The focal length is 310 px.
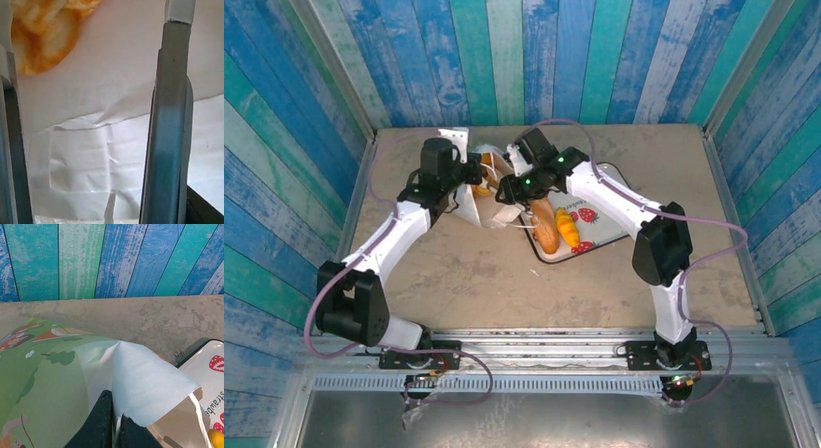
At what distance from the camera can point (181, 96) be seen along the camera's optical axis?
78 millimetres

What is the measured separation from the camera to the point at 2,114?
0.075 m

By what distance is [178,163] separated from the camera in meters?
0.074

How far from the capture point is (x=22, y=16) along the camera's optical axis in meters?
0.188

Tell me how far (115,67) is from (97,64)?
0.013 m

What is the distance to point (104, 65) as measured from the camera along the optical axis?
214 millimetres

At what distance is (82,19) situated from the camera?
211 millimetres

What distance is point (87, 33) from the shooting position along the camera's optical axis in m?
0.219

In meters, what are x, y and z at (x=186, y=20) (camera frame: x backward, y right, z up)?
(-0.084, 0.020, 0.025)

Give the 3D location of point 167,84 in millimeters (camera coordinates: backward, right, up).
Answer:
(-78, 14, 7)

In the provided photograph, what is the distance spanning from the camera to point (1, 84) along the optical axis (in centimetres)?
7.8

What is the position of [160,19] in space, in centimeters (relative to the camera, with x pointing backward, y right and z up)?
(-20.8, 3.2, 6.3)

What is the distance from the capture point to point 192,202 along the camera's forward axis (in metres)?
0.077
